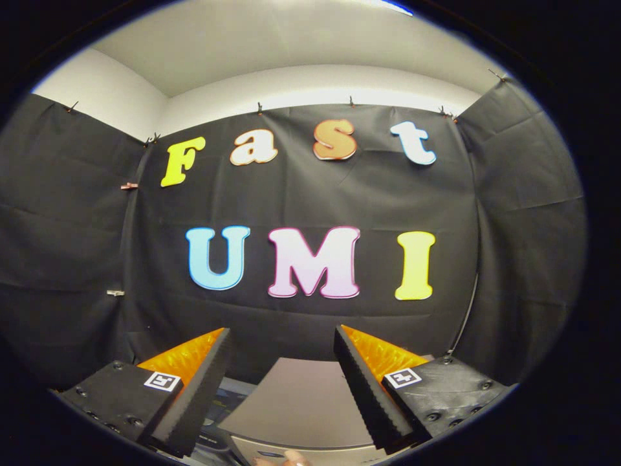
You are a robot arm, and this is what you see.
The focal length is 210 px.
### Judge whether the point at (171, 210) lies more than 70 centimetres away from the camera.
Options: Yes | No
Yes

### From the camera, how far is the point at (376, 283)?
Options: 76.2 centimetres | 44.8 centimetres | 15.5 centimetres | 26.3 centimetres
76.2 centimetres

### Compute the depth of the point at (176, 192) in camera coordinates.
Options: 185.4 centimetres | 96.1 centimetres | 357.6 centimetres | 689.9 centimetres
96.1 centimetres

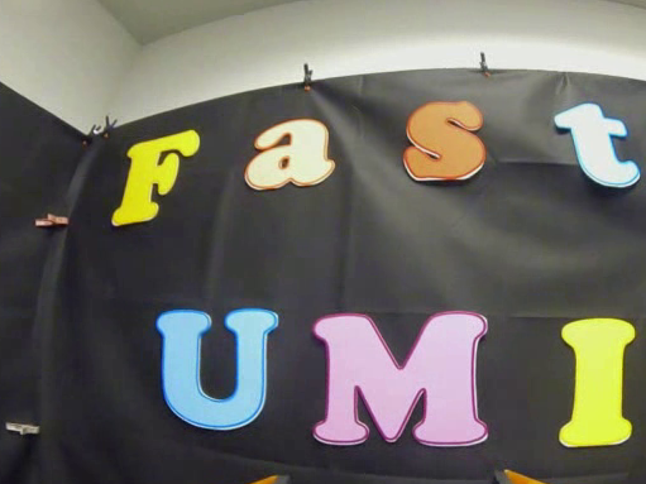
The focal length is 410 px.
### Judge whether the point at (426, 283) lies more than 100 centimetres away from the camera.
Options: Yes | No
No

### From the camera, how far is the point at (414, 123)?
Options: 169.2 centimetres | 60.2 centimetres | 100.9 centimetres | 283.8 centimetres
100.9 centimetres

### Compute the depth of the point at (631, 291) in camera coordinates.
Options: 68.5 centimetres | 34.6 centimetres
68.5 centimetres

